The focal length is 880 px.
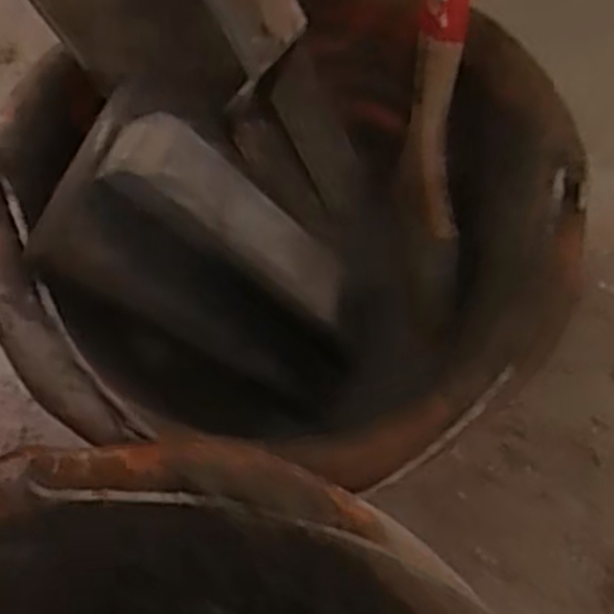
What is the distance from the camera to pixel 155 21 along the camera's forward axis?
0.351 metres

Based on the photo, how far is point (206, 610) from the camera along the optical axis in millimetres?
355

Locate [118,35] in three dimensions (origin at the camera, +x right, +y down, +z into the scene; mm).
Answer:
(-75, -108, 356)

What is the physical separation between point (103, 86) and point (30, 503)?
181 mm

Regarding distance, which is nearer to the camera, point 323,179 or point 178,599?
point 178,599

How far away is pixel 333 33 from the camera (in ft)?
1.401

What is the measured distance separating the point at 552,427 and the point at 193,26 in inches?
11.48

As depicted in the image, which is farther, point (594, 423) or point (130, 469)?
point (594, 423)

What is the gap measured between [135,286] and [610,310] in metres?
0.305

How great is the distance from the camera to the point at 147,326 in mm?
356

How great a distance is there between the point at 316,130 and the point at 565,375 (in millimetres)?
202

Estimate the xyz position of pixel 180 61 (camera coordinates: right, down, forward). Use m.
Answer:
(-0.052, -0.100, 0.365)

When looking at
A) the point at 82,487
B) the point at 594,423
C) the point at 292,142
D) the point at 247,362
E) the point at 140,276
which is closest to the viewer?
the point at 82,487

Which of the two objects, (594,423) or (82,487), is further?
(594,423)

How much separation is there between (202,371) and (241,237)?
71mm

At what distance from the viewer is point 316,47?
1.400ft

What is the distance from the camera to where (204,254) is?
1.102 feet

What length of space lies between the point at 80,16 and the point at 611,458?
354mm

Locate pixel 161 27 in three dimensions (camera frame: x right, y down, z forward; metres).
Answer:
(-0.058, -0.110, 0.353)

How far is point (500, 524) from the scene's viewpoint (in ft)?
1.538

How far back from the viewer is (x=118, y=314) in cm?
34.9

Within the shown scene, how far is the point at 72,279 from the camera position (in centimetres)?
33.4

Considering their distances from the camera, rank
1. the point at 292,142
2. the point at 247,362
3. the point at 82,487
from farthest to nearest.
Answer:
1. the point at 292,142
2. the point at 247,362
3. the point at 82,487
